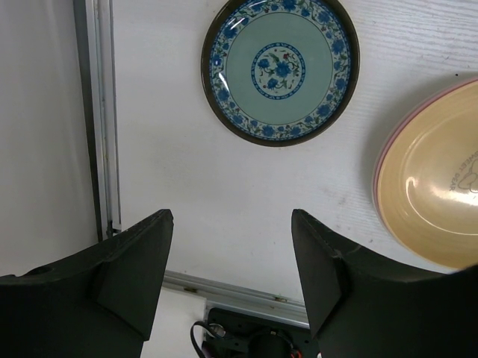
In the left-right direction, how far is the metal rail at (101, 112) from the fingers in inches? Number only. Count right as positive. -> -6.6
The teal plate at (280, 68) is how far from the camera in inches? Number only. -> 11.4
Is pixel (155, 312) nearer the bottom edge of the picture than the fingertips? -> yes
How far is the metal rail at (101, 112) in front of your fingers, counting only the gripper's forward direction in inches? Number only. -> 8.5
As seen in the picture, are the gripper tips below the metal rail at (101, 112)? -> yes
